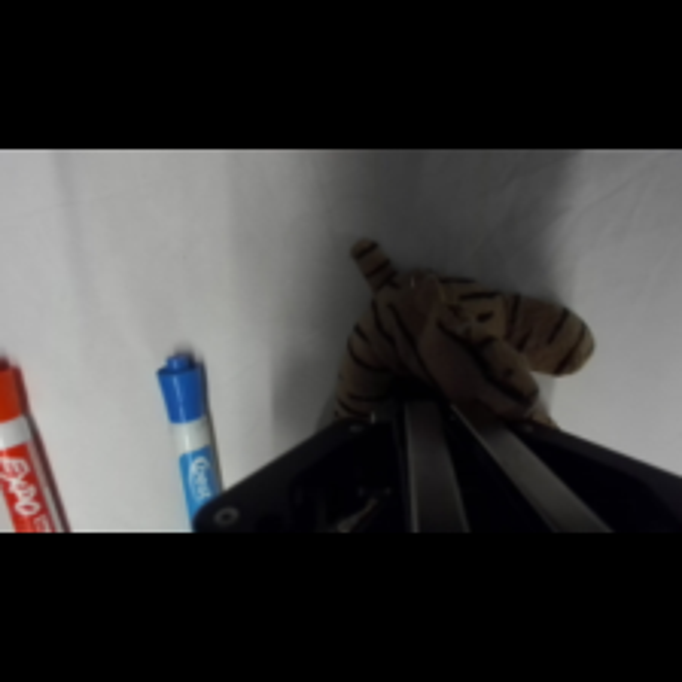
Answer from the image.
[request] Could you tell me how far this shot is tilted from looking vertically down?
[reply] 13°.
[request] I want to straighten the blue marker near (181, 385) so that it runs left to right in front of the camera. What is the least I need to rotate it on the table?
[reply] 83°.
